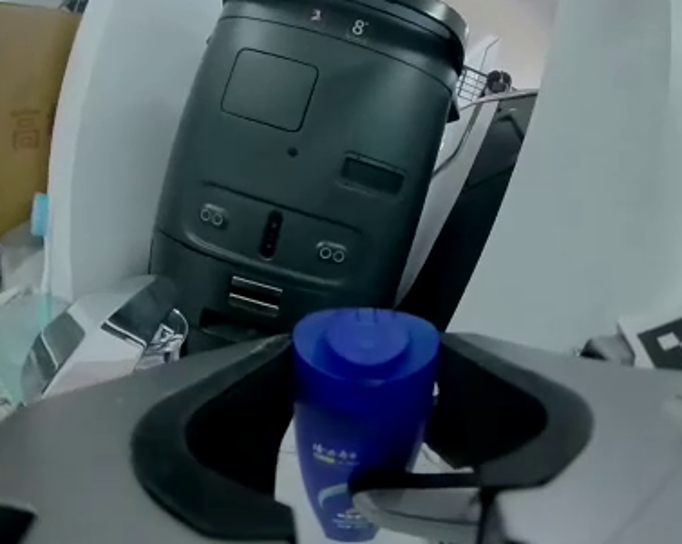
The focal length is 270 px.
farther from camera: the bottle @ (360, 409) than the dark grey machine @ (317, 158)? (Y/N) N
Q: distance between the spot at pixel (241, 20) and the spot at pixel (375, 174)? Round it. The spot at pixel (375, 174) lies at a distance from the spot at pixel (241, 20) of about 38 centimeters.
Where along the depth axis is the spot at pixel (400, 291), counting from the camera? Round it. The spot at pixel (400, 291) sits 88 centimeters from the camera.
